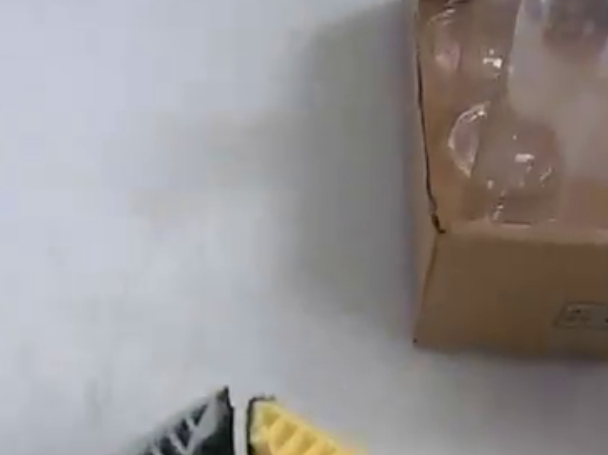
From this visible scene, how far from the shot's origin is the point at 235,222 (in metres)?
0.240

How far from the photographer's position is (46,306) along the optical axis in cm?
22.3

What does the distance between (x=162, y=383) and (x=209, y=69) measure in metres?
0.127

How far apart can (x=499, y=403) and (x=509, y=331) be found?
0.019 meters

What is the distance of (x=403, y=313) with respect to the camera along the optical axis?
218 millimetres

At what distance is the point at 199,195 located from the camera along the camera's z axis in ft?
0.812

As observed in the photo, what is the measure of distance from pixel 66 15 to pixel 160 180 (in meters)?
0.099

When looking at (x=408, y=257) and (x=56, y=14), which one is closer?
(x=408, y=257)

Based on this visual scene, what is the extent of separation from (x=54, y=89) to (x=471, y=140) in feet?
0.494

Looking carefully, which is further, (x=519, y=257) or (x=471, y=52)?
(x=471, y=52)

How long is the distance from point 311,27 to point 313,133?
0.055 meters

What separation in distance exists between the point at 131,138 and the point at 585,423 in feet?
0.558

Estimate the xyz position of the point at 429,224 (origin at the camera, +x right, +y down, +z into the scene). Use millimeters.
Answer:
(30, -1, 180)

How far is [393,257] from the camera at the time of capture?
230mm

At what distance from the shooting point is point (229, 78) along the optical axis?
28.1cm

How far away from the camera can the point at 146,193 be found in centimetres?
24.9

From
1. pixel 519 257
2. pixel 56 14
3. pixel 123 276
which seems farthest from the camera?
pixel 56 14

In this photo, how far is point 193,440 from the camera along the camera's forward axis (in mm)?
115

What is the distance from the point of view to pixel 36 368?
211mm

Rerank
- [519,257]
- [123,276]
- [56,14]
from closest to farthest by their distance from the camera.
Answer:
[519,257]
[123,276]
[56,14]

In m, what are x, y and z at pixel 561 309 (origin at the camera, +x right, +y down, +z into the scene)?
(0.064, 0.021, 0.189)

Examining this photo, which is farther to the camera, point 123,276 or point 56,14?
point 56,14

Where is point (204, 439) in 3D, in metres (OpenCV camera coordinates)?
(-0.015, 0.033, 0.115)
